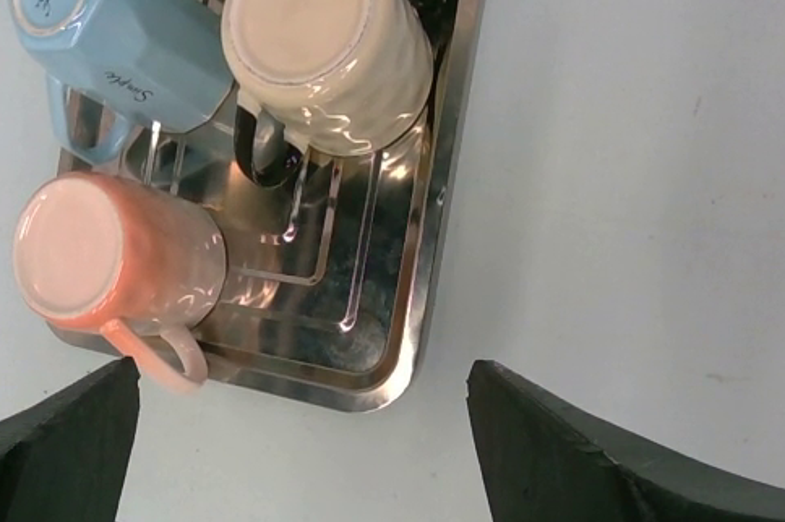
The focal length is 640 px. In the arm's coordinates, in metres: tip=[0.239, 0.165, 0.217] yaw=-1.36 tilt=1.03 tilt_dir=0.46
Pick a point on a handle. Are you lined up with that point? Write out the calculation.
Handle: at (107, 148)
Going straight down, the gripper lands at: (455, 361)
Gap right in the image ~ -0.206 m
Gap up in the image ~ 0.135 m
Image right, in the arm's axes = (cos(yaw), sin(yaw)) = (cos(-1.36), sin(-1.36)) = (0.209, -0.978)
Image up, in the arm's axes = (-sin(yaw), cos(yaw)) = (0.978, 0.209)
Move = gap right * image right + gap up * image up = -0.206 * (0.209, -0.978) + 0.135 * (0.978, 0.209) = (0.089, 0.230) m
Goal = tip + move = (0.239, 0.165) + (0.089, 0.230) = (0.328, 0.395) m
Distance to move = sqrt(0.089**2 + 0.230**2) = 0.247 m
Lined up (within 0.02 m)? 0.247 >= 0.02, so no
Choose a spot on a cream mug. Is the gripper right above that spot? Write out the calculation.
Cream mug: at (323, 36)
Going straight down, the gripper lands at: (455, 361)
Gap right in the image ~ -0.034 m
Gap up in the image ~ 0.141 m
Image right, in the arm's axes = (cos(yaw), sin(yaw)) = (cos(-1.36), sin(-1.36)) = (0.209, -0.978)
Image up, in the arm's axes = (-sin(yaw), cos(yaw)) = (0.978, 0.209)
Move = gap right * image right + gap up * image up = -0.034 * (0.209, -0.978) + 0.141 * (0.978, 0.209) = (0.131, 0.063) m
Goal = tip + move = (0.239, 0.165) + (0.131, 0.063) = (0.370, 0.228) m
Distance to move = sqrt(0.131**2 + 0.063**2) = 0.145 m
Lined up (within 0.02 m)? 0.145 >= 0.02, so no
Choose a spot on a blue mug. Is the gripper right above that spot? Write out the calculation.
Blue mug: at (114, 31)
Going straight down, the gripper lands at: (455, 361)
Gap right in the image ~ -0.138 m
Gap up in the image ~ 0.161 m
Image right, in the arm's axes = (cos(yaw), sin(yaw)) = (cos(-1.36), sin(-1.36)) = (0.209, -0.978)
Image up, in the arm's axes = (-sin(yaw), cos(yaw)) = (0.978, 0.209)
Move = gap right * image right + gap up * image up = -0.138 * (0.209, -0.978) + 0.161 * (0.978, 0.209) = (0.129, 0.169) m
Goal = tip + move = (0.239, 0.165) + (0.129, 0.169) = (0.368, 0.334) m
Distance to move = sqrt(0.129**2 + 0.169**2) = 0.213 m
Lined up (within 0.02 m)? 0.213 >= 0.02, so no
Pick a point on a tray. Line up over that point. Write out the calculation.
Tray: at (320, 320)
Going straight down, the gripper lands at: (455, 361)
Gap right in the image ~ -0.075 m
Gap up in the image ~ 0.024 m
Image right, in the arm's axes = (cos(yaw), sin(yaw)) = (cos(-1.36), sin(-1.36)) = (0.209, -0.978)
Image up, in the arm's axes = (-sin(yaw), cos(yaw)) = (0.978, 0.209)
Move = gap right * image right + gap up * image up = -0.075 * (0.209, -0.978) + 0.024 * (0.978, 0.209) = (0.008, 0.078) m
Goal = tip + move = (0.239, 0.165) + (0.008, 0.078) = (0.247, 0.243) m
Distance to move = sqrt(0.008**2 + 0.078**2) = 0.078 m
Lined up before moving (within 0.02 m)? 0.078 >= 0.02, so no
